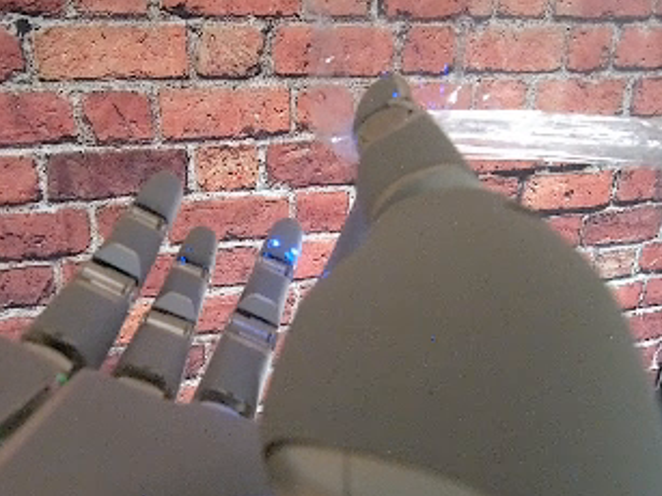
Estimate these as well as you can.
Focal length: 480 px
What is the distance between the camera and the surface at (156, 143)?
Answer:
Close to 63 cm.
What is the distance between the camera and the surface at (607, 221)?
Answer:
Close to 96 cm.
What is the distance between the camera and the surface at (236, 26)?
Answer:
Close to 63 cm.
